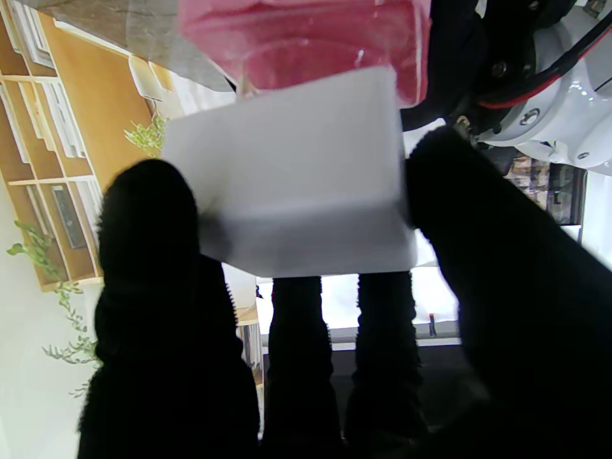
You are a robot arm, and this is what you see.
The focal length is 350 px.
[request] From this vantage point, how far off is the scraper @ column 298, row 192?
[reply] 3.1 in
[request] Tell me the distance from the viewpoint to the spot at column 285, row 232.
[reply] 3.5 in
[request] Depth check: is the spot at column 11, row 208 in front of the spot at column 187, row 48 from the camera's point of view?
[reply] yes
[request] What is the depth value of the spot at column 74, row 78?
[reply] 18.0 in
[request] i need the depth for the spot at column 298, row 102
[reply] 3.4 in
[request] Say the depth of the spot at column 276, row 107.
[reply] 3.5 in
[request] Checking: how far is the scraper @ column 298, row 192 from the spot at column 276, row 107?
[reply] 1.0 in
[request] Could you work out the distance between the spot at column 187, row 48 and the spot at column 25, row 425?
[reply] 22.1 in
